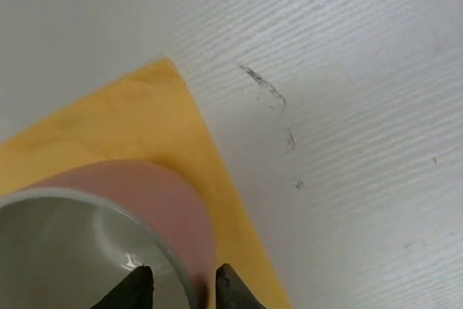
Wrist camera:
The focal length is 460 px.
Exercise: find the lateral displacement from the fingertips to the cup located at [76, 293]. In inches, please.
left by 1.9 in
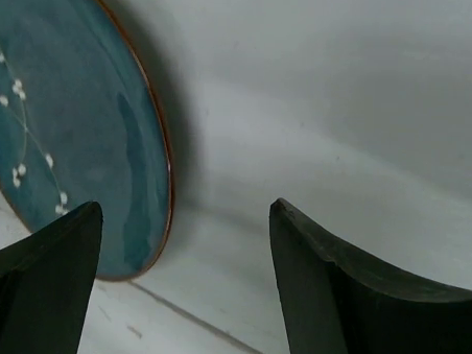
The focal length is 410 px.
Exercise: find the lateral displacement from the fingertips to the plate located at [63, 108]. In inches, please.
left by 3.3 in
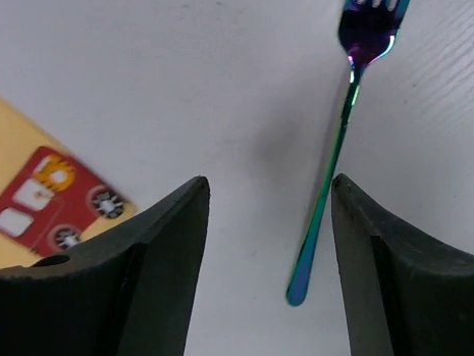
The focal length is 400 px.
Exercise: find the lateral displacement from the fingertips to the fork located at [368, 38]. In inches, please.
right by 1.6 in
